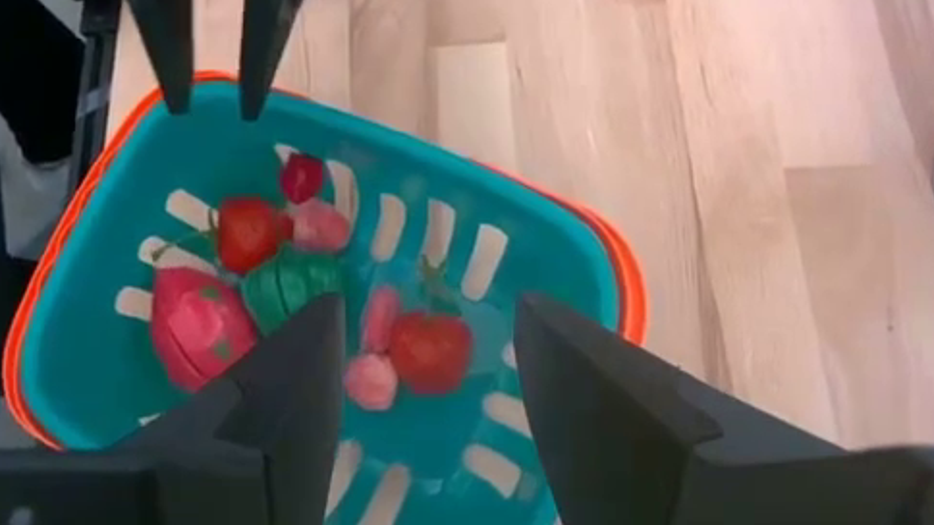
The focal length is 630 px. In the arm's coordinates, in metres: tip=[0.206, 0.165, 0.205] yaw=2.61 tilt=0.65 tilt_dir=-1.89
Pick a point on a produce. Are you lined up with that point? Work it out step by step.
Produce: at (273, 286)
Spot straight below the gripper: (467, 354)
Gap right in the picture ≈ -0.091 m
Gap up in the picture ≈ 0.031 m
Picture right, in the arm's axes = (cos(yaw), sin(yaw)) = (cos(2.61), sin(2.61)) = (-0.862, 0.507)
Picture up, in the arm's axes = (-sin(yaw), cos(yaw)) = (-0.507, -0.862)
Move = gap right · picture right + gap up · picture up = -0.091 · (-0.862, 0.507) + 0.031 · (-0.507, -0.862) = (0.063, -0.073) m
Target = tip + move = (0.206, 0.165) + (0.063, -0.073) = (0.269, 0.092) m
Distance to move = √(0.063² + (-0.073)²) = 0.096 m
Lined up (within 0.02 m)? 0.096 ≥ 0.02, so no
